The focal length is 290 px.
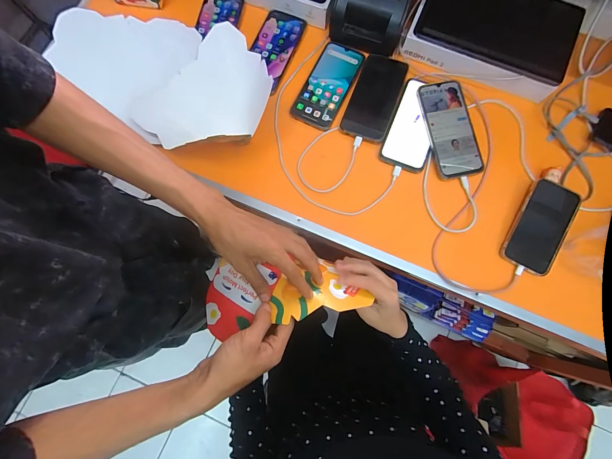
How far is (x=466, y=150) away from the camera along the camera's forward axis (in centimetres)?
50.4

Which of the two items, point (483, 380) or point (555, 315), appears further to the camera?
point (483, 380)

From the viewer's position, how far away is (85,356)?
33.0cm

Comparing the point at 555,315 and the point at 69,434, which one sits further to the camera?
the point at 555,315

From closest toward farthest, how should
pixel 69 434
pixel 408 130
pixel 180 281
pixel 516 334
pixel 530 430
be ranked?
1. pixel 69 434
2. pixel 180 281
3. pixel 408 130
4. pixel 516 334
5. pixel 530 430

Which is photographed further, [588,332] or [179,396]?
[588,332]

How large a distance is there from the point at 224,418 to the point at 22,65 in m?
1.329

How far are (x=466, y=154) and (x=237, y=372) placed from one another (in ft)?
1.592

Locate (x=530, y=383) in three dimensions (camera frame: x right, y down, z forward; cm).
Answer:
(88.2, 60.3, 115.2)

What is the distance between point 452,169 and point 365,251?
205 millimetres

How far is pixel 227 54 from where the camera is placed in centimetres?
50.5

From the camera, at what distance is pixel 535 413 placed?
3.537 feet

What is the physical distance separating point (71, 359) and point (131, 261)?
0.121 m

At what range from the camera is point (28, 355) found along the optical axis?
241 mm

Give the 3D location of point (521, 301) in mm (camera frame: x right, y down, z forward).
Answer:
(336, 113, 459)

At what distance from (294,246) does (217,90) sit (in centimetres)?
30.6

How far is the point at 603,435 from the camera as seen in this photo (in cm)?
124.8

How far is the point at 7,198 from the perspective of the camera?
0.283 metres

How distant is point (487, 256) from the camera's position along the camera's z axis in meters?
0.472

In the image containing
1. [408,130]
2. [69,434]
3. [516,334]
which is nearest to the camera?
[69,434]

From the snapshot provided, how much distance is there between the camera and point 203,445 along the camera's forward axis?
1.238 meters

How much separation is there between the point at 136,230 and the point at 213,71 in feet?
0.975

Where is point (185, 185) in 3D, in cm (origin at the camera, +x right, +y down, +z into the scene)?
(-13.2, -4.8, 32.2)
